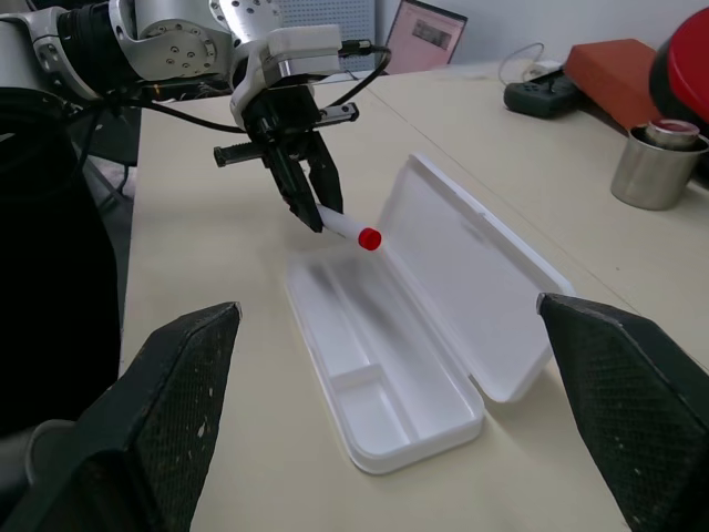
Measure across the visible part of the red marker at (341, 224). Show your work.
Actual span ~ 5.5 cm
Edge pixels: (319, 213), (380, 244)
Apparent span = sqrt((380 - 319)**2 + (244 - 213)**2) = 68 px
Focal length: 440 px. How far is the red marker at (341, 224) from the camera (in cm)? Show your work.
Distance from the camera = focal length * actual span / apparent span = 440 * 5.5 / 68 = 35.6 cm
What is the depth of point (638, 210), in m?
0.507
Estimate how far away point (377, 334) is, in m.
0.348
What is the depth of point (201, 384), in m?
0.078
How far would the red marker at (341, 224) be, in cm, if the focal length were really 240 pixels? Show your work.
Distance from the camera = focal length * actual span / apparent span = 240 * 5.5 / 68 = 19.4 cm
